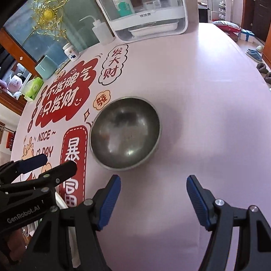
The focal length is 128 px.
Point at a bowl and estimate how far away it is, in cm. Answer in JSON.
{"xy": [125, 133], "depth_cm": 19.3}
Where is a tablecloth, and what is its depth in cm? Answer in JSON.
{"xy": [205, 100], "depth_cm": 21.9}
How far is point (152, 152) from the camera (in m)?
0.151
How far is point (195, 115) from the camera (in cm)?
21.3
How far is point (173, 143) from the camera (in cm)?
20.8
